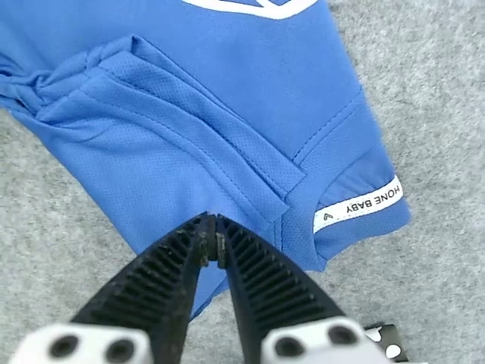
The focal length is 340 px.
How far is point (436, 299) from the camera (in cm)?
21.9
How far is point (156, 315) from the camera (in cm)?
8.6
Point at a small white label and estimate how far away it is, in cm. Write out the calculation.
Location: (356, 205)
Opposite edges: (313, 226), (401, 187)
Apparent span = sqrt((401 - 313)^2 + (226 - 187)^2) = 96 px
Physical span: about 4.8 cm
Depth = focal length * physical span / apparent span = 340 * 4.8 / 96 = 17.0 cm
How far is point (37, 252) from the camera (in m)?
0.193
